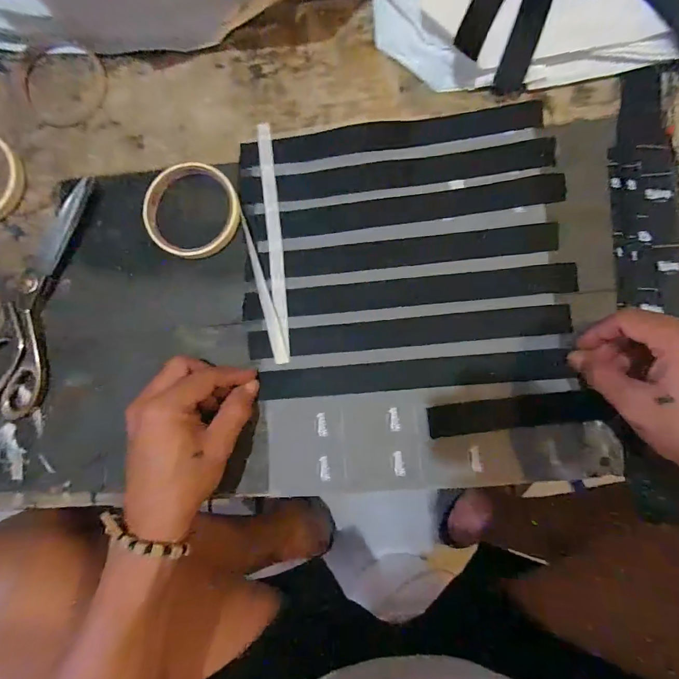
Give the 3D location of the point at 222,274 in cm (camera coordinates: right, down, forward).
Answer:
(-10.8, -6.0, 36.3)

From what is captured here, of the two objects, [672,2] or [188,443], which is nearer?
[188,443]

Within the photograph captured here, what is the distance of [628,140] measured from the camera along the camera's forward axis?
13.55 inches

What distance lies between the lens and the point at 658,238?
1.093 feet

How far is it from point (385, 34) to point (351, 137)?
101 mm

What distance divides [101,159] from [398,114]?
284mm

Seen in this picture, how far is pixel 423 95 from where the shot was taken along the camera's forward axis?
1.184 feet

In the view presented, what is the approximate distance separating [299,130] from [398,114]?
9.2 cm

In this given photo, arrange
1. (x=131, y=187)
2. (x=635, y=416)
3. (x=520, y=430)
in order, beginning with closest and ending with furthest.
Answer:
1. (x=635, y=416)
2. (x=520, y=430)
3. (x=131, y=187)

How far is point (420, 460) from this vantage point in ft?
1.08

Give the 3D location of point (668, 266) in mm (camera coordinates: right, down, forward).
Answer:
(276, -61, 331)

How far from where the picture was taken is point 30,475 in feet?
1.16

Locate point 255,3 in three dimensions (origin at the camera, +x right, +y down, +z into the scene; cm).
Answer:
(-8.1, -32.4, 38.1)

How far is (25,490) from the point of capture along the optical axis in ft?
1.16

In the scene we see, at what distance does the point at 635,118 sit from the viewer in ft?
1.13

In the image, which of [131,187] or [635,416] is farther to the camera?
[131,187]

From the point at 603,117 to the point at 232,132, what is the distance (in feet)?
1.10

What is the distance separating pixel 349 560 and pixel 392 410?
1.407 feet

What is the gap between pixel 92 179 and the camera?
36.6cm

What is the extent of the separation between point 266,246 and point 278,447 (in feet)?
0.59

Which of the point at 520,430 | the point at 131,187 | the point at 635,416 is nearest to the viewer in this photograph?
the point at 635,416

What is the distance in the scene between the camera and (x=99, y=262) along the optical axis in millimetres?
367

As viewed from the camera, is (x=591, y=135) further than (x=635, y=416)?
Yes
